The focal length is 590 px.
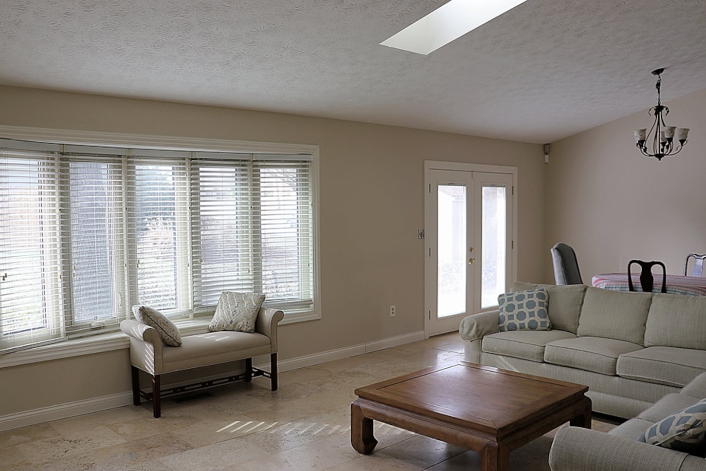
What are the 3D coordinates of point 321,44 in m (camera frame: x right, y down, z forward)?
(-0.21, -1.27, 3.94)

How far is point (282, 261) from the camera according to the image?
213 inches

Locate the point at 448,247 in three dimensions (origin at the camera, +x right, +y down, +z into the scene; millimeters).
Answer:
(1101, 140, 6801)

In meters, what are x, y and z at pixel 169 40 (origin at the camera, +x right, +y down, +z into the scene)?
(-1.10, -1.17, 3.53)

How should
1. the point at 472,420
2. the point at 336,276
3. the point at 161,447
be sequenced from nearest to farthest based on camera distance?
the point at 472,420 < the point at 161,447 < the point at 336,276

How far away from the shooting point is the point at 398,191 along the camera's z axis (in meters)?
6.23

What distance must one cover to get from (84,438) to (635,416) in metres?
3.51

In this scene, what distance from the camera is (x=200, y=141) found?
4727 mm

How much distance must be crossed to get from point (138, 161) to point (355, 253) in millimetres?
2238

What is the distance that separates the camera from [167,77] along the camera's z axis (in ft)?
13.4

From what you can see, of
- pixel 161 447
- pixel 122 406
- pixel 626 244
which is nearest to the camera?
pixel 161 447

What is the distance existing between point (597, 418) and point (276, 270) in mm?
2869

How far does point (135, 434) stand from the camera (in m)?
3.81

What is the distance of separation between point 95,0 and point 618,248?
6604mm

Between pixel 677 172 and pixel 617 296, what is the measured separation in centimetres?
324

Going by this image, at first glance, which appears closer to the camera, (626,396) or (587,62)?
(626,396)

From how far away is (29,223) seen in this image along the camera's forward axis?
4020 millimetres

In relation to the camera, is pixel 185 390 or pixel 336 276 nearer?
pixel 185 390

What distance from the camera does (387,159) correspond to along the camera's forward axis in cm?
612

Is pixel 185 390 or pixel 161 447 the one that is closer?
pixel 161 447

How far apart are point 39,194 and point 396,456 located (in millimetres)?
2957

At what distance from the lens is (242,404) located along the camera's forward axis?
14.5 ft

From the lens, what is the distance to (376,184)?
236 inches
